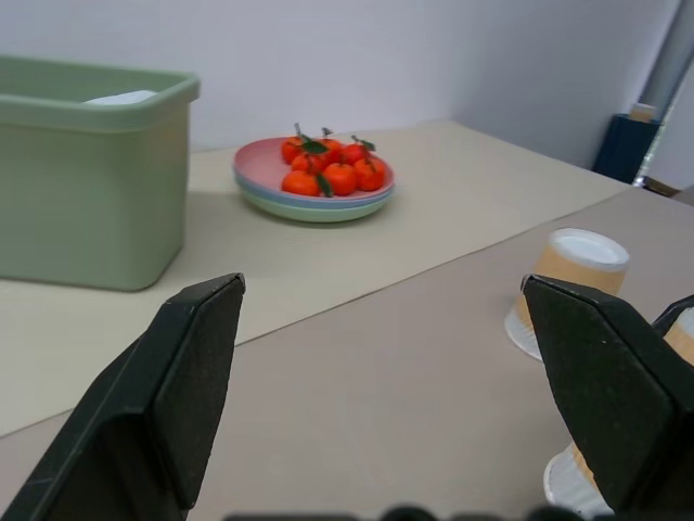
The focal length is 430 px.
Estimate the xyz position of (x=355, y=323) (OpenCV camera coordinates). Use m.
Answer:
(0.004, 0.047, 0.332)

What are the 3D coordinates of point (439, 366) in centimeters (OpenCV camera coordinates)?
(6.3, 7.2, 30.0)

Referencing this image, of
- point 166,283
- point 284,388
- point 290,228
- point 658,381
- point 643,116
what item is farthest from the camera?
point 643,116

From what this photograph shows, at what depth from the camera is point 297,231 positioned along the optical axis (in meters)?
0.451

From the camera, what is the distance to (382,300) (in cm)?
36.3

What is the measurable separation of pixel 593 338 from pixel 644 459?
2.0cm

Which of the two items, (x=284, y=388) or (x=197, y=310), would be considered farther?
(x=284, y=388)

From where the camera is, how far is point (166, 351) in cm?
6.5

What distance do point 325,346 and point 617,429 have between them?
0.247 metres

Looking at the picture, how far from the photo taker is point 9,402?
244mm

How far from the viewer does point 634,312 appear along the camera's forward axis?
7.5 cm

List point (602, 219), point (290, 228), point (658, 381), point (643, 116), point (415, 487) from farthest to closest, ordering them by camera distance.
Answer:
point (643, 116)
point (602, 219)
point (290, 228)
point (415, 487)
point (658, 381)

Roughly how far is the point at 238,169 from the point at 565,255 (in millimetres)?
337

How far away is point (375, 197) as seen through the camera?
477 millimetres

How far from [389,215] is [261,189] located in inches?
5.83

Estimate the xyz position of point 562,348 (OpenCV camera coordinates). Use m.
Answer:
(0.043, 0.017, 0.087)

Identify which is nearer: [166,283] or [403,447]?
[403,447]

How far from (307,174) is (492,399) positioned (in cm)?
31.0

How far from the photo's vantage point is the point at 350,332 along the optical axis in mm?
324

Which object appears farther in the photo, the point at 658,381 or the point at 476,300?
the point at 476,300

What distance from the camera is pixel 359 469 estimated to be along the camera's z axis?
228 millimetres

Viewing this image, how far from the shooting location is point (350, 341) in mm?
315

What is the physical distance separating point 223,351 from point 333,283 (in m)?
0.291
